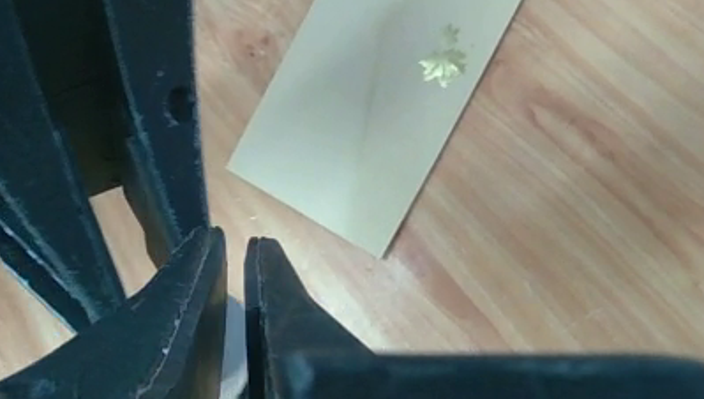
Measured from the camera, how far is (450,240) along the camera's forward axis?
380mm

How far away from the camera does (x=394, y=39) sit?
1.347ft

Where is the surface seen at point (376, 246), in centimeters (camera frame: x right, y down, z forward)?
(1.1, 2.3, 39.1)

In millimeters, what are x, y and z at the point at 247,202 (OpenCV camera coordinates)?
(-59, 1, 424)

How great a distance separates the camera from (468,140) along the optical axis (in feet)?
1.27

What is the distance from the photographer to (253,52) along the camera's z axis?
443 millimetres

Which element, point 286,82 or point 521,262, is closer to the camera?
point 521,262

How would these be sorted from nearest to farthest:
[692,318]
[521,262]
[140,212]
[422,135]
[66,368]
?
1. [66,368]
2. [140,212]
3. [692,318]
4. [521,262]
5. [422,135]

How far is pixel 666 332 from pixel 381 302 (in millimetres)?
126

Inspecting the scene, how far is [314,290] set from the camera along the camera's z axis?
0.40 m

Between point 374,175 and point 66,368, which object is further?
point 374,175

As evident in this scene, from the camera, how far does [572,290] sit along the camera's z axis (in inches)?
14.03

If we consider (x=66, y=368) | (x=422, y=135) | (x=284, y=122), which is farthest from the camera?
(x=284, y=122)

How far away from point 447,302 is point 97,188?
213mm

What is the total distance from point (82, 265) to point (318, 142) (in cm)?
25.5

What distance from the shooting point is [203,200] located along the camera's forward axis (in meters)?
0.18

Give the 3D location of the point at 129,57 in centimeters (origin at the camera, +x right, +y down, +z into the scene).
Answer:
(-4.9, -3.1, 16.1)

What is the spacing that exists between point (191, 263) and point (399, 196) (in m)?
0.28

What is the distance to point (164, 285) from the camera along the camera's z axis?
0.11 meters

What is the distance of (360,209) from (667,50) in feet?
0.53

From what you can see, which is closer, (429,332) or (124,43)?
(124,43)

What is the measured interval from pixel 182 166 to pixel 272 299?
0.267 feet

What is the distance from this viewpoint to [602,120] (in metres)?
0.36
